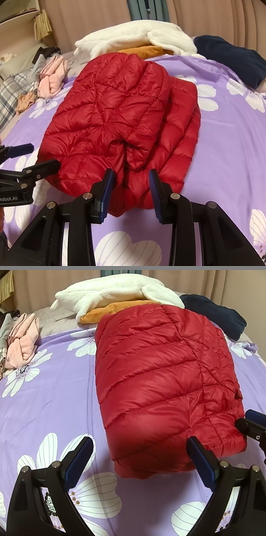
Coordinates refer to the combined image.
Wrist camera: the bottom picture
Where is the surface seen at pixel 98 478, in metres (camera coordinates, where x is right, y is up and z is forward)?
(-0.053, -0.112, 0.159)

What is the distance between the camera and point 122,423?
115 mm

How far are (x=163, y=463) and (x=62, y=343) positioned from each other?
1.751 ft

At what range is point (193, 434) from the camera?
0.366ft

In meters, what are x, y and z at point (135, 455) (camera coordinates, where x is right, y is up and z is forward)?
(0.002, -0.049, 0.110)

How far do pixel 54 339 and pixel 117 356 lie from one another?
1.517ft

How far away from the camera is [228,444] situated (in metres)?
0.104

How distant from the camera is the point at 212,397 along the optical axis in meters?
0.121

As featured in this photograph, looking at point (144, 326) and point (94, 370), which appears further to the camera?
point (94, 370)

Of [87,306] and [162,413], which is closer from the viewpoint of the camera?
[162,413]

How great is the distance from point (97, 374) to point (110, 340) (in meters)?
0.052

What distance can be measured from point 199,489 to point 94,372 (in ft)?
1.065

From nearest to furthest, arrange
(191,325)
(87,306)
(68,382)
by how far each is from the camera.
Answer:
(191,325), (68,382), (87,306)

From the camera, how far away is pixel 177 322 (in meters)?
0.138

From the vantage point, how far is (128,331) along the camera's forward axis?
14.8cm

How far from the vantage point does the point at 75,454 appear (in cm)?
8.2

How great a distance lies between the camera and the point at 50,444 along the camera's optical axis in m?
0.189
